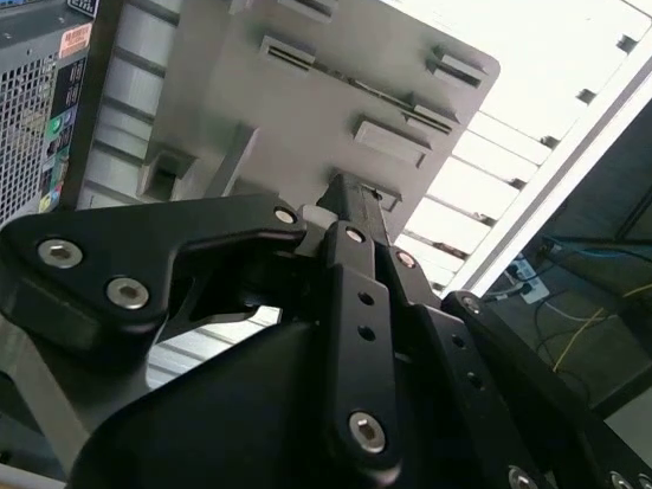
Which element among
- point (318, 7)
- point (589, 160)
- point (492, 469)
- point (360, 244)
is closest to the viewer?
point (492, 469)

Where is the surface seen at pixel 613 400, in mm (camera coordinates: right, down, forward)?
(1040, 564, 1717)

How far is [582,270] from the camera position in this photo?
1374mm

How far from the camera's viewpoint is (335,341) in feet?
0.26

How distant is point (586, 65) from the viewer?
0.33 meters

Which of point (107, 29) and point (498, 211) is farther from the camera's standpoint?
point (498, 211)

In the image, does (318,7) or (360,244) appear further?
(318,7)

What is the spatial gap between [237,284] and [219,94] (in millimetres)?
261

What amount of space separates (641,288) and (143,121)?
60.00 inches

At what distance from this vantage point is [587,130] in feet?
1.15

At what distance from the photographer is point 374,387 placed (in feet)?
0.24

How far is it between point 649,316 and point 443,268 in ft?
4.43

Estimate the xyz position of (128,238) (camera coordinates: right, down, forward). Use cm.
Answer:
(-3.6, -0.1, 8.4)

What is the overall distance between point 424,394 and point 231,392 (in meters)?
0.04

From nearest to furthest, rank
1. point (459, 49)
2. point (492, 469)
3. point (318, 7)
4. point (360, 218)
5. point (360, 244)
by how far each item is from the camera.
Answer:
1. point (492, 469)
2. point (360, 244)
3. point (360, 218)
4. point (318, 7)
5. point (459, 49)

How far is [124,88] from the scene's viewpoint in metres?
0.34

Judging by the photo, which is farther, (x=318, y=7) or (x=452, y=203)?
(x=452, y=203)

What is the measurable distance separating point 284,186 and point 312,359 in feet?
0.99

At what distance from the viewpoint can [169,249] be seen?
88mm

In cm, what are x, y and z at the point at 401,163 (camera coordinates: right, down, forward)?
(5.8, -6.2, 36.1)

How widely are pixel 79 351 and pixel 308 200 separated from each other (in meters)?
0.32

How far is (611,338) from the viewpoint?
5.116ft

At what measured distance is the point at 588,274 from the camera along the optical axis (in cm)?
138.2
